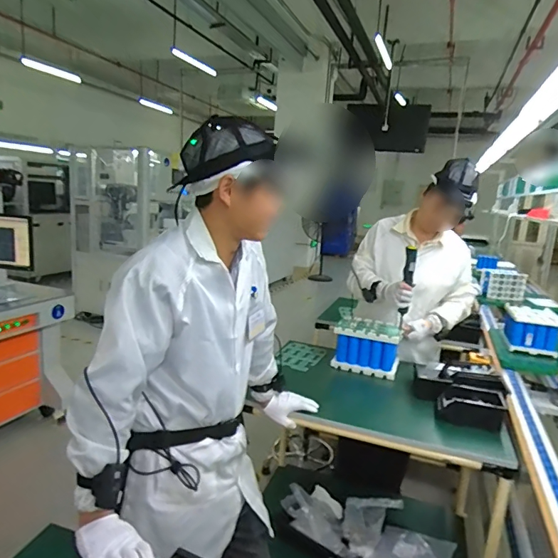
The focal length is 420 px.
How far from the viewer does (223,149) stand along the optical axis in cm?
88.4

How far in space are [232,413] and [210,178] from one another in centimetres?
53.8

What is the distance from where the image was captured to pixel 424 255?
75.40 inches

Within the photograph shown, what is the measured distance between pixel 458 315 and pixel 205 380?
54.08 inches

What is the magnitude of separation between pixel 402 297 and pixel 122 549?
1273 millimetres

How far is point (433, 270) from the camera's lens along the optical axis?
1870mm

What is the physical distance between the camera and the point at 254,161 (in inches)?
35.25

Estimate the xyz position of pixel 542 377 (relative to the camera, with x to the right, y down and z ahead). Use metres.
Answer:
(1.337, 0.500, 2.144)

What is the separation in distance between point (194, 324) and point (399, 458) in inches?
71.46

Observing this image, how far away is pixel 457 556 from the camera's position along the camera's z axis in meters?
1.532

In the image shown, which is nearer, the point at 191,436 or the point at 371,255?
the point at 191,436

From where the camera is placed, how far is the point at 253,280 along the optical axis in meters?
1.079

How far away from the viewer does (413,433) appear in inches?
60.16

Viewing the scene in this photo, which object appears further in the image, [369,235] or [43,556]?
[369,235]

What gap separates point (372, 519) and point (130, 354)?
4.213 feet

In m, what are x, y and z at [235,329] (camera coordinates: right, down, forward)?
(-0.103, 0.118, 0.996)

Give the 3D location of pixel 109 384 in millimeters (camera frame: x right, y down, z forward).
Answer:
(-309, 192, 770)

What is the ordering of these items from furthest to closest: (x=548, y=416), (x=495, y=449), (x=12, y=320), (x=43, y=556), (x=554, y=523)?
1. (x=12, y=320)
2. (x=548, y=416)
3. (x=495, y=449)
4. (x=554, y=523)
5. (x=43, y=556)

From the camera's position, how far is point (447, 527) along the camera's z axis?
1.980m

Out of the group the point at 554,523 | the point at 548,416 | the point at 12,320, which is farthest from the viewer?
the point at 12,320

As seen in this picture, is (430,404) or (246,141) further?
(430,404)

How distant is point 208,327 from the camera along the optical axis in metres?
0.891

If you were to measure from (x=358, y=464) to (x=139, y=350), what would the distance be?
182.9 centimetres
